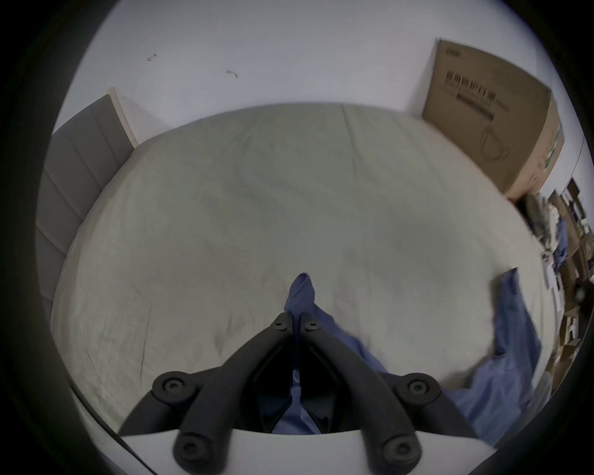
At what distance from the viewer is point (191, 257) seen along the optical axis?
0.664ft

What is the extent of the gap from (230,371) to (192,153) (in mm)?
478

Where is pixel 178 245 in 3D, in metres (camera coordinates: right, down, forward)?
(-0.168, 0.010, 0.213)

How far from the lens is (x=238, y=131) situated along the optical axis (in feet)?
1.36

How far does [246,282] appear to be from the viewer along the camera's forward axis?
186 mm

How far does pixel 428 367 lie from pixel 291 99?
0.91 metres

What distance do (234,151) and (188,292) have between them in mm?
308

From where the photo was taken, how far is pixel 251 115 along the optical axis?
50.1 cm

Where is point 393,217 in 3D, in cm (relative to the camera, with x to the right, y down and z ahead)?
(14.2, -3.0, 23.5)

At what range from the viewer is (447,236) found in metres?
0.22

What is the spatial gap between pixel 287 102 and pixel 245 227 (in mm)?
706

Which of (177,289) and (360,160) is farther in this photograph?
(360,160)

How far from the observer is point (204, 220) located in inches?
9.31

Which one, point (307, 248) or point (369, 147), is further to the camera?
point (369, 147)

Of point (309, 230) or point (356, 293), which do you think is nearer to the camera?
point (356, 293)

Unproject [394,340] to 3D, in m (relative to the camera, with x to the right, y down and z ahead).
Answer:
(0.103, 0.108, 0.147)

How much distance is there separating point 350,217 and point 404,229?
0.08m

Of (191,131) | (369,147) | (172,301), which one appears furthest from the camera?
(191,131)

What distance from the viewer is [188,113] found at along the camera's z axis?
0.57 m

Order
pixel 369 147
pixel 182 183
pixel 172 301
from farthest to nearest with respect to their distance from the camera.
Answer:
pixel 369 147 > pixel 182 183 > pixel 172 301

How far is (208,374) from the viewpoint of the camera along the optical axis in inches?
2.02

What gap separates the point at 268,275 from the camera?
19.0 cm

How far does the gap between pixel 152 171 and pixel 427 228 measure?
61.6cm
